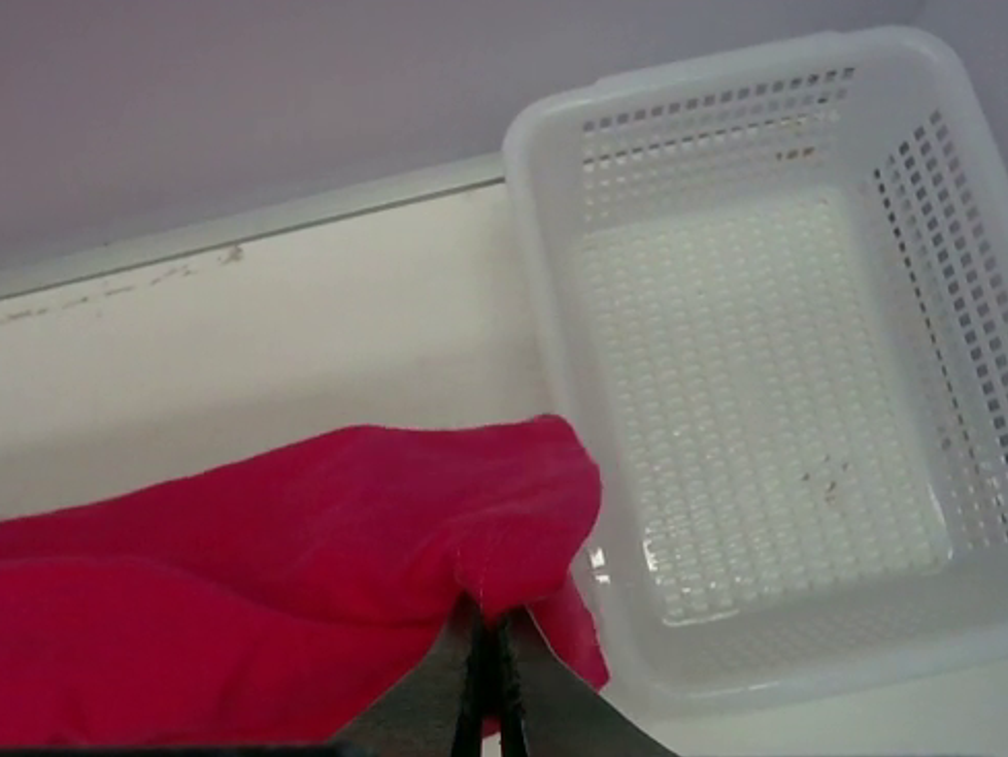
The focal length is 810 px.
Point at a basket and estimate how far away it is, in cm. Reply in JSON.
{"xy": [811, 366], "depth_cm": 52.6}
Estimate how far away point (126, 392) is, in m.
0.553
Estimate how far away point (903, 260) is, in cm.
51.1
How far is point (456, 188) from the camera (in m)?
0.570
